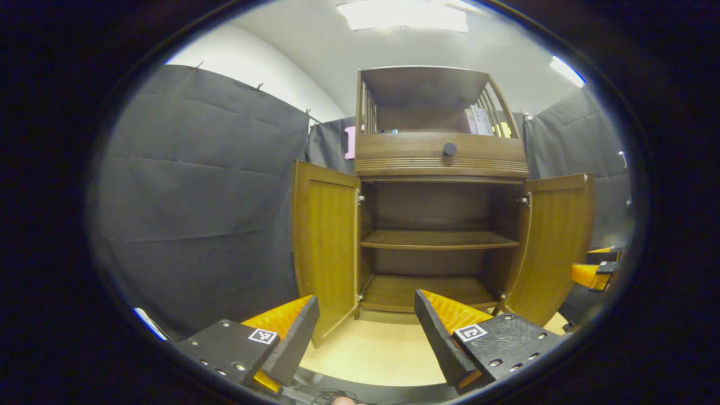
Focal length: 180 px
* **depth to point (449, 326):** 0.069 m
